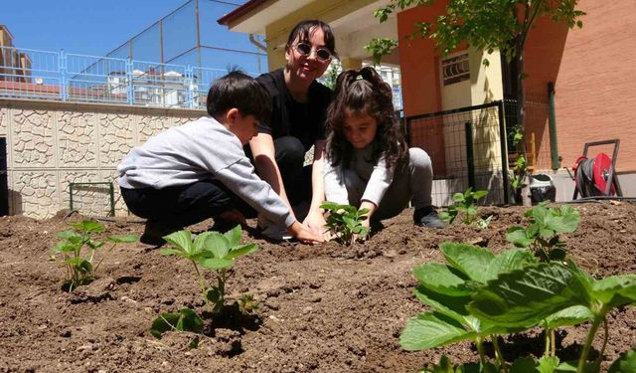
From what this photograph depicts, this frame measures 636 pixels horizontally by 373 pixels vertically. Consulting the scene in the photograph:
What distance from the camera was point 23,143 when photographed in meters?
9.05

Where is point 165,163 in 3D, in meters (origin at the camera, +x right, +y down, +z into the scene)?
(-0.68, -0.10, 2.43)

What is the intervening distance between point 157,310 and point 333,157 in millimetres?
1426

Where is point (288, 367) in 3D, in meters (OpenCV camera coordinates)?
(-0.05, 0.34, 1.02)

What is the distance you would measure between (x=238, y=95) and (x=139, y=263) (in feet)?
2.70

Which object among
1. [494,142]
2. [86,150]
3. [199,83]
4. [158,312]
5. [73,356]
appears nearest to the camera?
[73,356]

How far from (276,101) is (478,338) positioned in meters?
2.28

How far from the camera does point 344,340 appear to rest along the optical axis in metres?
1.13

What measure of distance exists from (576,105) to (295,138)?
5.49 m

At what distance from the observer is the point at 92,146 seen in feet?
32.2

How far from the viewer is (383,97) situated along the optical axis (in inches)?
101

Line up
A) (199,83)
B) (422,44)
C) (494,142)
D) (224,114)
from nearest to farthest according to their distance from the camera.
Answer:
(224,114) < (494,142) < (422,44) < (199,83)

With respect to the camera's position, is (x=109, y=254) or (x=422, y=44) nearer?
(x=109, y=254)

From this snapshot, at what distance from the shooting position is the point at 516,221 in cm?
263

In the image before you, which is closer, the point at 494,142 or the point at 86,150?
the point at 494,142

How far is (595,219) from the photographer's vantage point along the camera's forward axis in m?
2.54

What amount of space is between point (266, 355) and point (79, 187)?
30.4 ft

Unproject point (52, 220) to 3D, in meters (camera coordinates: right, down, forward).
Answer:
(-2.43, 0.31, 4.98)

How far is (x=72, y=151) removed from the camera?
377 inches

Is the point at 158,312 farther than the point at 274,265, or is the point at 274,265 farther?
the point at 274,265

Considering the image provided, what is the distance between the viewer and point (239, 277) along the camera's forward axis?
1.70 metres

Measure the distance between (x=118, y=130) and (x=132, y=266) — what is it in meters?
8.74

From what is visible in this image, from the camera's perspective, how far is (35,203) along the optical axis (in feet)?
29.5
